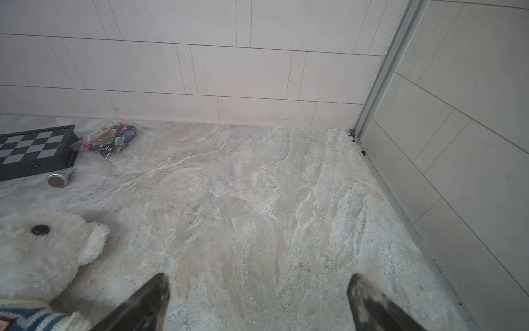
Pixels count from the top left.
What lateral offset do the fingertips have to make up to be aligned with the teddy bear at column 48, row 243? Give it in mm.
Answer:
259 to the left
Suppose you drive the end effector forward by 200mm. Would you still come up short of the teddy bear at column 48, row 243? Reply YES or NO.
Answer:
NO
